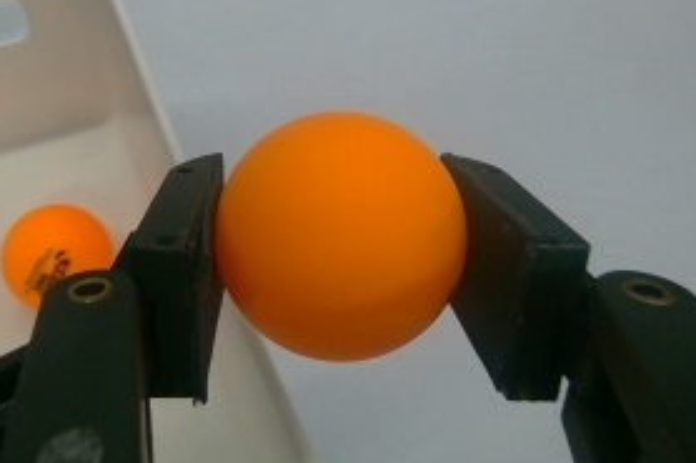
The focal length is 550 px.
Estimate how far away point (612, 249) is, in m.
0.266
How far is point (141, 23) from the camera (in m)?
0.293
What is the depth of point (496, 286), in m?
0.080
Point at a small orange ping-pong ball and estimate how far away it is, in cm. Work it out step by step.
Position in the image: (56, 244)
Opposite edges: (2, 275), (99, 222)
Size in pixels = √((99 - 2)² + (275 - 222)²) = 111 px
Real size ≈ 3.8 cm
Depth = focal length · real size / size in pixels = 550 · 3.8 / 111 = 18.8 cm
